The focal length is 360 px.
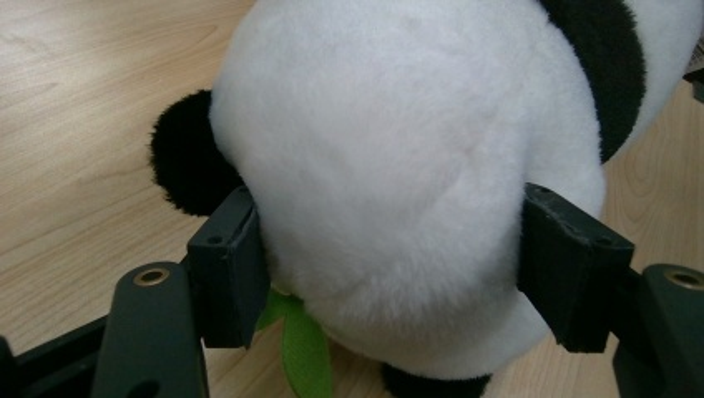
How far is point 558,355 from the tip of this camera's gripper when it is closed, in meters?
0.12

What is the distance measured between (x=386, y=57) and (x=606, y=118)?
75 mm

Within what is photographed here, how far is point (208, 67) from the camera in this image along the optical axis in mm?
207

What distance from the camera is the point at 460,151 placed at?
0.279 ft

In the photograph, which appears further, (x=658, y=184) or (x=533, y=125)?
(x=658, y=184)

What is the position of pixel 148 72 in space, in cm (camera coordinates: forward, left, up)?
(19.2, 10.9, 6.8)

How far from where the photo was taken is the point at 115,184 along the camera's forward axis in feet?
0.49

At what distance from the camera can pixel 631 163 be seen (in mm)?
278

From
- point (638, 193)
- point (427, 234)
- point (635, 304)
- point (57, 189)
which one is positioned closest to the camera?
point (635, 304)

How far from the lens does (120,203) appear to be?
0.482ft

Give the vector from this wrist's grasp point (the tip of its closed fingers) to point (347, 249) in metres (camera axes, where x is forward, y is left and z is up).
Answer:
(-0.028, 0.011, -0.005)

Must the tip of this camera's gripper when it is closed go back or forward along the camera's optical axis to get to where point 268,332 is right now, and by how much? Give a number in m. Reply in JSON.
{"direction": "forward", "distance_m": 0.021}

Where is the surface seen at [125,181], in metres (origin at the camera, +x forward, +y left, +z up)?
(0.153, 0.097, 0.008)

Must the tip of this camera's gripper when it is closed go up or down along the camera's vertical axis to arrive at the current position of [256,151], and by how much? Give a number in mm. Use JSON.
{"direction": "up", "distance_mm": 19}

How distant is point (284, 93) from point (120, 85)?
145mm

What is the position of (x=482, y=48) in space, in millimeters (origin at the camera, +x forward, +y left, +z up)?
(89, -32, 37)

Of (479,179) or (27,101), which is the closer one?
(479,179)

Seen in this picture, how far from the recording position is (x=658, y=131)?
0.32 meters

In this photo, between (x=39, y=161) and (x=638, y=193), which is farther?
(x=638, y=193)

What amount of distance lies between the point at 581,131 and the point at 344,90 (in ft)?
0.24

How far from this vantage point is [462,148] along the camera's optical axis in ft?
0.28

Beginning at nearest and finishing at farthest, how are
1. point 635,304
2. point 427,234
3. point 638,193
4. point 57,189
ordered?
point 635,304
point 427,234
point 57,189
point 638,193

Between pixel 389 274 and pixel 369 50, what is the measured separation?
5.3 cm

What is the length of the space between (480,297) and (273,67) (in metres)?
0.08

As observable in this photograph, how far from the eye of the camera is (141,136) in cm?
16.8

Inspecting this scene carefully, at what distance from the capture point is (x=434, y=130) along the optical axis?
0.08 m

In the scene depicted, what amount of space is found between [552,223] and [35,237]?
0.551ft
